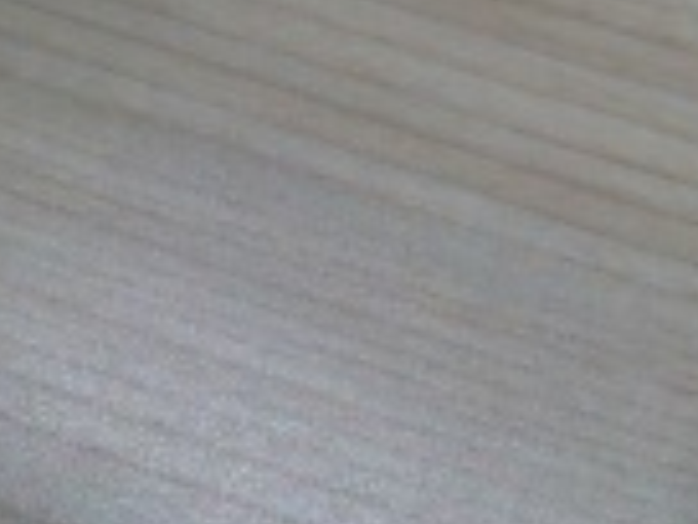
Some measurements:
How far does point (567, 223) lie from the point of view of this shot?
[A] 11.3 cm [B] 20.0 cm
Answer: A
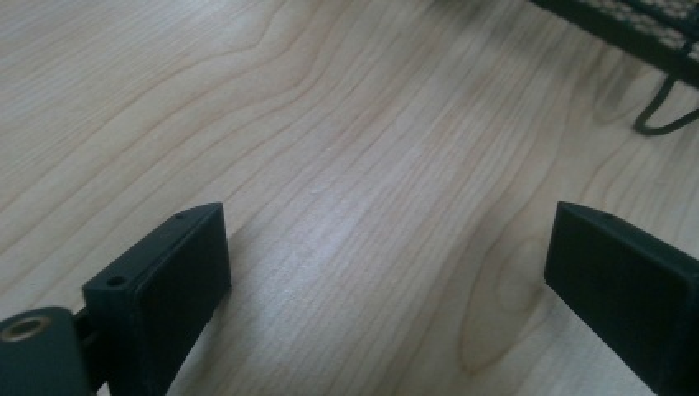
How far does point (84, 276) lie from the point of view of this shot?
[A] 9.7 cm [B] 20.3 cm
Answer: A
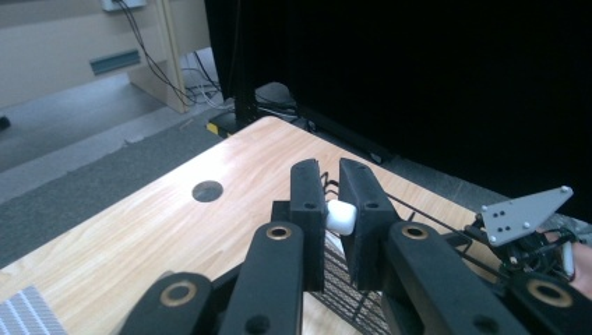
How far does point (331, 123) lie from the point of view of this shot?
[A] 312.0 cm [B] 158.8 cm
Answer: B
